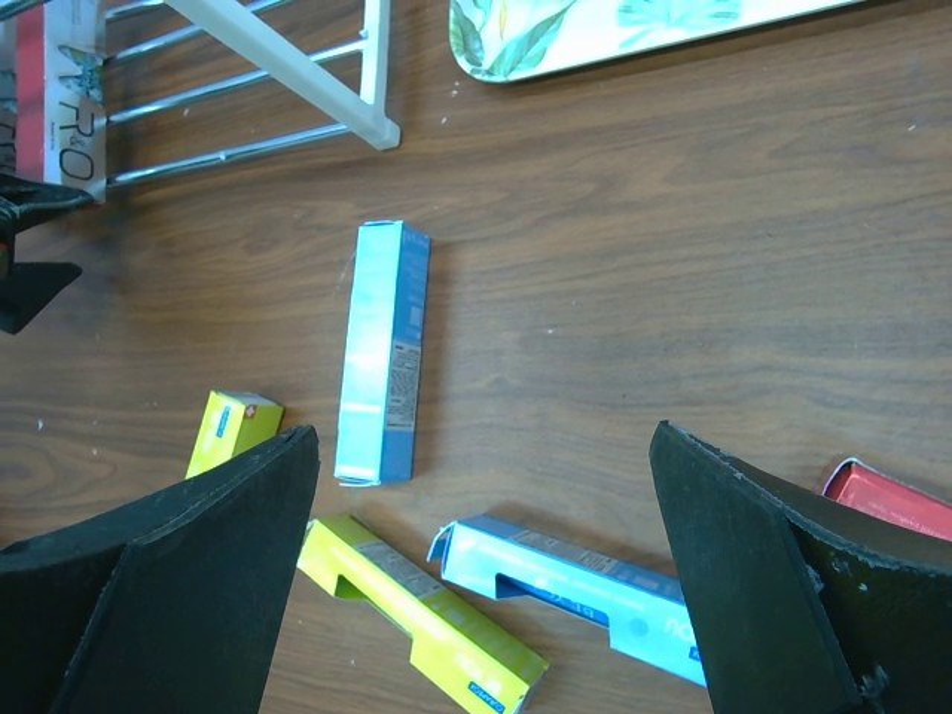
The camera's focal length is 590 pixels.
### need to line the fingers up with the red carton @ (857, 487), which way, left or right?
right

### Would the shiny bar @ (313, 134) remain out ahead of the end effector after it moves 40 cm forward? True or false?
false

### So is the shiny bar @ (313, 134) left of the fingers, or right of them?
left

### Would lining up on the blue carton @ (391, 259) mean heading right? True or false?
false

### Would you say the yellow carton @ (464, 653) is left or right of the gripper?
left

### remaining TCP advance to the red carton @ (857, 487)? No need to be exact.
3 cm

